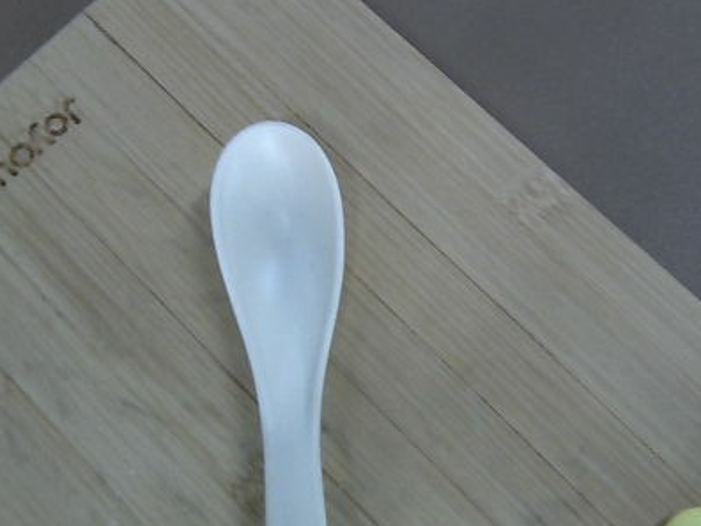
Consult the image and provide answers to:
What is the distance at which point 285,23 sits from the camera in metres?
0.262

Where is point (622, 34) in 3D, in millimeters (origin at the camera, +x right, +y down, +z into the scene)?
(89, -75, 266)

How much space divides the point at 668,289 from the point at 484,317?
0.178ft

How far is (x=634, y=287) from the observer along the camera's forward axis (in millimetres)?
233

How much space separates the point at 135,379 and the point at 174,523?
0.137 ft

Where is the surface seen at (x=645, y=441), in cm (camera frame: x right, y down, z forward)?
(8.2, 5.0, 22.2)

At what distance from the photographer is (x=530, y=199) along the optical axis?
242 mm

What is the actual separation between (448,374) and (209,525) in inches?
3.07

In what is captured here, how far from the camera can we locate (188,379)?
237 millimetres

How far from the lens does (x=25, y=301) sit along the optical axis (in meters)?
0.247

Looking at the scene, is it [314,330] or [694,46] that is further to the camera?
[694,46]

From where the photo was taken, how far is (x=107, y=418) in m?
0.236

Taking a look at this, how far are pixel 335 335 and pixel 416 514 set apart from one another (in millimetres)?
55

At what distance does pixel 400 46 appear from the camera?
257 millimetres

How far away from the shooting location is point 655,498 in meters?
0.218

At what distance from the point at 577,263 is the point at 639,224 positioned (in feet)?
0.099

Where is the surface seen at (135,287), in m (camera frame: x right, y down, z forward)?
(-0.063, 0.007, 0.245)

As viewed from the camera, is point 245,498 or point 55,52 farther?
point 55,52

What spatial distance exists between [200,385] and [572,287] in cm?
11.1

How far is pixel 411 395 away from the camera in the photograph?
23.0 cm

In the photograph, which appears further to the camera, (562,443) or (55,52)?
(55,52)
